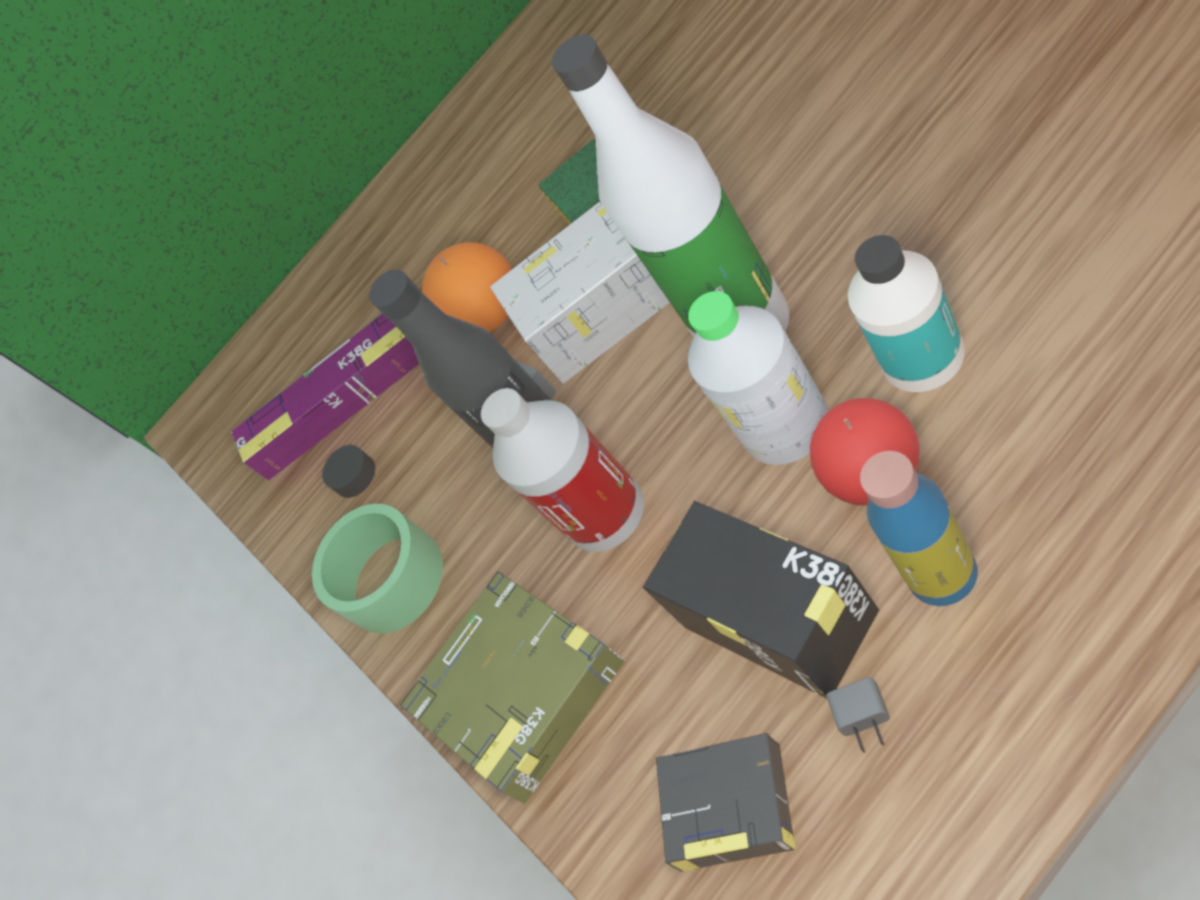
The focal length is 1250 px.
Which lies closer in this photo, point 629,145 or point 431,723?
point 629,145

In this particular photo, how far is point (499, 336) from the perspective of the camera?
43.51 inches

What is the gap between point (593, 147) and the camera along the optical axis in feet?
3.659

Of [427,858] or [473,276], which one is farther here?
[427,858]

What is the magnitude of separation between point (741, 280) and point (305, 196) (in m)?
0.572

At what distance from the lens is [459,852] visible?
1.591 m

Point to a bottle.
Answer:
(905, 315)

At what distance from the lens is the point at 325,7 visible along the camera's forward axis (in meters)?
1.205

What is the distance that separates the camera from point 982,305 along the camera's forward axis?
0.904 m

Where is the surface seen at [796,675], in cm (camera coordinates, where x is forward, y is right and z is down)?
(79.6, 12.5, 14.3)

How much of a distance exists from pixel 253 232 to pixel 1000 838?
35.78 inches

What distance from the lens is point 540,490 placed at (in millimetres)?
868

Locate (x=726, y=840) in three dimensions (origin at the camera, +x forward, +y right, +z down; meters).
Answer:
(0.771, 0.078, 0.240)

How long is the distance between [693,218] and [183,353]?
2.147 feet

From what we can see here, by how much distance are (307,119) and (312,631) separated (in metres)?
0.882

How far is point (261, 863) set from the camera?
171.6cm

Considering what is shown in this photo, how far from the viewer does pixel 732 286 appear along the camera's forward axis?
0.901 metres

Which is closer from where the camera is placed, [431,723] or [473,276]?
[431,723]
